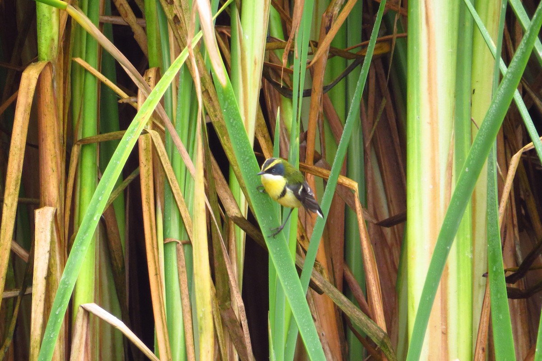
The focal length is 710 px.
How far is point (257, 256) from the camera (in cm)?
95.3
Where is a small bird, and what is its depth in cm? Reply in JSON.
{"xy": [287, 187], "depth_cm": 77.9}
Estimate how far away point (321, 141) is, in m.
0.902
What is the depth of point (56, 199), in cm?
73.6
